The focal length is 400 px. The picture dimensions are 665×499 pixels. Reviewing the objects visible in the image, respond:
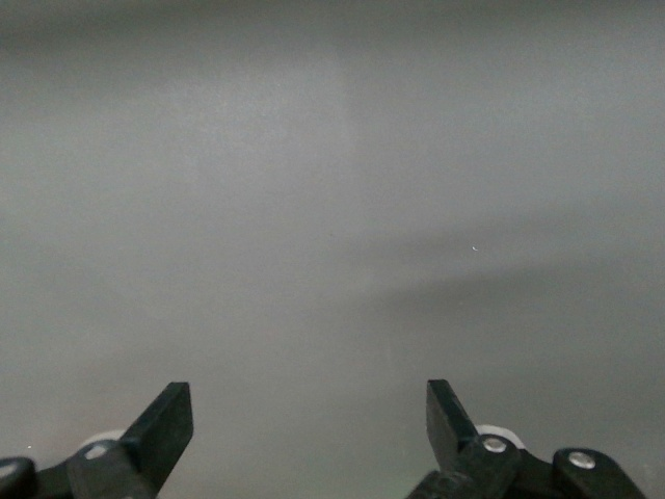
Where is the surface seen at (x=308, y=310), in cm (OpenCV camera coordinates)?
(-3.9, 7.8, 56.2)

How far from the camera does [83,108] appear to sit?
0.51 metres

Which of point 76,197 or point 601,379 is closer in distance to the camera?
point 76,197

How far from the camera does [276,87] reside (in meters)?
0.50

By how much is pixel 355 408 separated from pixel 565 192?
16.37 inches

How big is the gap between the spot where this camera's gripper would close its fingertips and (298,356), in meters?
0.42

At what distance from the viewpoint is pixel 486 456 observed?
100mm

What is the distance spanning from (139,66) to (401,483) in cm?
69.8

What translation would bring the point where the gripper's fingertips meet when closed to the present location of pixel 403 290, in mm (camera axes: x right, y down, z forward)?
(103, -12, 389)

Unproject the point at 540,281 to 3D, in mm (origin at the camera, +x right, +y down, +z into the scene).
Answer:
(280, 37, 548)

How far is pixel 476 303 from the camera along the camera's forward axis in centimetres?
55.6

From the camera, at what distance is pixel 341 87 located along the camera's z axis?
499 mm

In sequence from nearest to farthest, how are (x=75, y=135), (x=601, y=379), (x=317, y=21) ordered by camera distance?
(x=317, y=21), (x=75, y=135), (x=601, y=379)

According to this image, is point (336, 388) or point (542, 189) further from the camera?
point (336, 388)

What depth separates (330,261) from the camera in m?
0.55

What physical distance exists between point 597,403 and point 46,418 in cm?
82.7

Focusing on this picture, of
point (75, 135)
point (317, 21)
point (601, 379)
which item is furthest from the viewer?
point (601, 379)

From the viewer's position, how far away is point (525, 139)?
508 mm

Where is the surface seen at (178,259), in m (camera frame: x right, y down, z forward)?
(-0.215, 0.007, 0.549)

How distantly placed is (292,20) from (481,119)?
26.2 cm

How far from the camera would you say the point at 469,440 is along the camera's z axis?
113 mm

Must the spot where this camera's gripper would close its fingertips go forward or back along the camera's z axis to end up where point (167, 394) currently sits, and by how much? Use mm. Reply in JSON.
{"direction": "back", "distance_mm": 29}

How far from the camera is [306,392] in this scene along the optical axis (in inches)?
23.25

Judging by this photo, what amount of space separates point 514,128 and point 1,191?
676 mm

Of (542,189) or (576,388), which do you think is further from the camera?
(576,388)

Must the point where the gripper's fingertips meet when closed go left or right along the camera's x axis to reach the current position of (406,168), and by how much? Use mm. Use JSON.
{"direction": "right", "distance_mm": 102}

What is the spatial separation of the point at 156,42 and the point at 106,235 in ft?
0.84
